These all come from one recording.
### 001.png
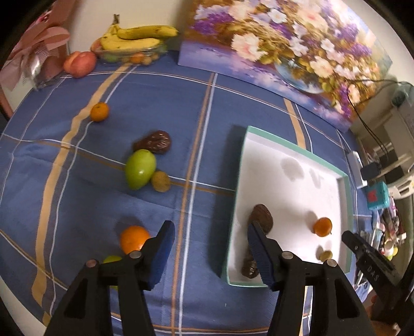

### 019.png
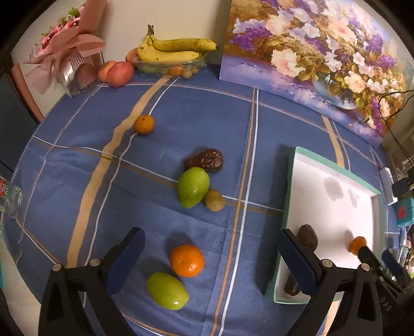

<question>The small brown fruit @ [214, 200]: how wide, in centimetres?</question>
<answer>Somewhere near 2.7 cm.</answer>
